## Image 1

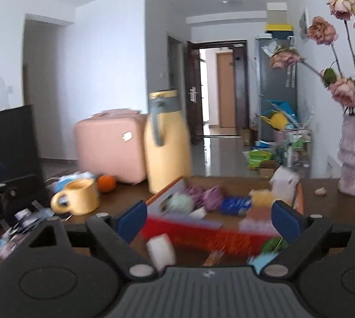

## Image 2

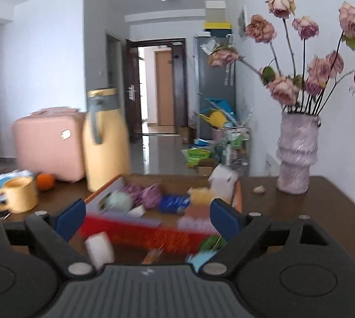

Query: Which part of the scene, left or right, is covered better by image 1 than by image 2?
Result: Left
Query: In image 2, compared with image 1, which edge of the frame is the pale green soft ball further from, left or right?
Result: Right
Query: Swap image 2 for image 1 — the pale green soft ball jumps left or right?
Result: Right
